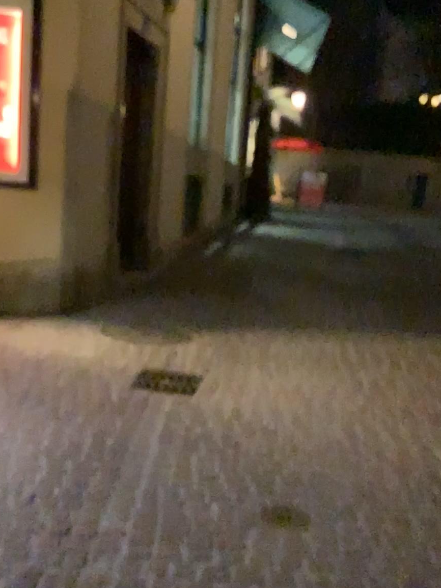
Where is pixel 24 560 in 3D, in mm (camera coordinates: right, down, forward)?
(-627, 850, 2572)

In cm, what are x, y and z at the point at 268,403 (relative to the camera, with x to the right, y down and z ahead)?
(27, 61, 457)

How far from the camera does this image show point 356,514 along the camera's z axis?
3.14 m

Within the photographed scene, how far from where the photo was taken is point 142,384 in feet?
15.6

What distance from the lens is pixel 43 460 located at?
3.44 m

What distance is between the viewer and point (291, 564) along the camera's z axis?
8.85 feet

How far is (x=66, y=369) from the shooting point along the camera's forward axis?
4891 millimetres

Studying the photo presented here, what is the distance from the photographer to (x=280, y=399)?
465 cm

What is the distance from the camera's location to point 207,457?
3.69m

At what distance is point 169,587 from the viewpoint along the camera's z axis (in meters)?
2.50

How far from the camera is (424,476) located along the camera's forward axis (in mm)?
3600
